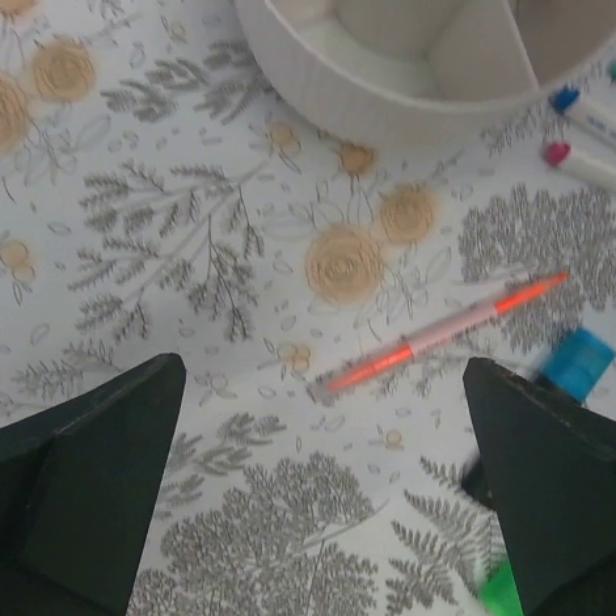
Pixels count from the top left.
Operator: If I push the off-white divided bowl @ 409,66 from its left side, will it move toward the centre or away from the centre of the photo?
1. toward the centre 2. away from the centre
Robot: 2.
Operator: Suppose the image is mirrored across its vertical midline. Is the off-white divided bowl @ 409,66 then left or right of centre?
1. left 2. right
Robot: 1.
